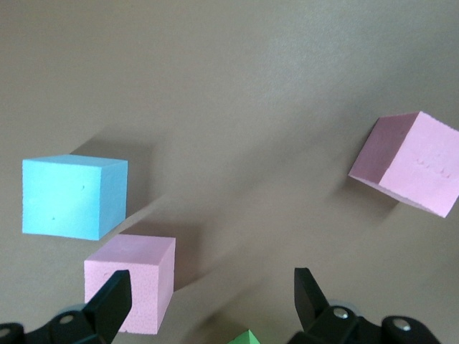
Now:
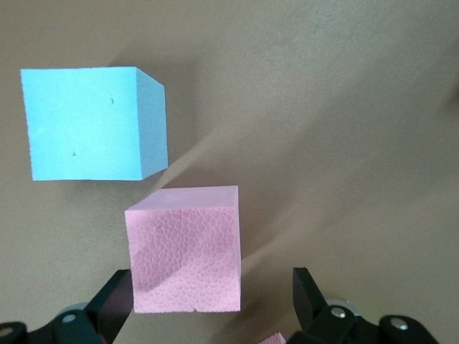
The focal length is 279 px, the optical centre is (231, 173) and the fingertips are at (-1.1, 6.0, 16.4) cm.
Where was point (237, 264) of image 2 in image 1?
[158, 303]
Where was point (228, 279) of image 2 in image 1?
[150, 312]
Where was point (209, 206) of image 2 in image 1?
[141, 263]
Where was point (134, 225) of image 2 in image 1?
[89, 271]
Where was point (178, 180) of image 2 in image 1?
[132, 229]
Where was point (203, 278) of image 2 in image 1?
[133, 310]
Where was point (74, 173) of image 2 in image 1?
[52, 231]
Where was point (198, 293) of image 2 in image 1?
[129, 320]
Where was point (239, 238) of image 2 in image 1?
[173, 276]
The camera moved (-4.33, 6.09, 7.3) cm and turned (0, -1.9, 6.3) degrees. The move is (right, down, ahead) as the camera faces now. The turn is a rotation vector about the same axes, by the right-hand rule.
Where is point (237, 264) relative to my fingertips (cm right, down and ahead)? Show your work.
Match in image 1: (158, 303)
Lens distortion: small
With the camera's turn undone = (158, 303) rotated by (0, 1.9, -6.3) degrees = (182, 309)
Shift in x = 182 - 237 = -55 px
Pixels from centre = 182 - 231 = -49 px
Depth = (focal length * move right - pixels from centre * move ahead) / shift = (279 * (-4.33) - (-49) * 7.3) / (-55) = (-1208.07 - (-357.7)) / (-55) = -850.37 / (-55) = 15.5 cm
Right of the camera = (x - centre x) * depth / focal length = (237 - 231) * 15.5 / 279 = 0.3 cm
Down from the camera = (y - centre y) * depth / focal length = (264 - 173) * 15.5 / 279 = 5.1 cm
Offset = (right, down, depth) - fingertips = (0.3, 5.1, 15.5) - (-1.1, 6.0, 16.4) = (1.4, -0.9, -0.9) cm
Between the fingers? yes
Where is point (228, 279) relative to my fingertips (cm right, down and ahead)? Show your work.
Match in image 1: (150, 312)
Lens distortion: small
With the camera's turn undone = (150, 312) rotated by (0, 1.9, -6.3) degrees = (175, 318)
Shift in x = 175 - 228 = -53 px
Pixels from centre = 175 - 231 = -56 px
Depth = (focal length * move right - pixels from centre * move ahead) / shift = (279 * (-4.33) - (-56) * 7.3) / (-53) = (-1208.07 - (-408.8)) / (-53) = -799.27 / (-53) = 15.1 cm
Right of the camera = (x - centre x) * depth / focal length = (228 - 231) * 15.1 / 279 = -0.2 cm
Down from the camera = (y - centre y) * depth / focal length = (279 - 173) * 15.1 / 279 = 5.7 cm
Offset = (right, down, depth) - fingertips = (-0.2, 5.7, 15.1) - (-1.1, 6.0, 16.4) = (0.9, -0.3, -1.3) cm
Between the fingers? yes
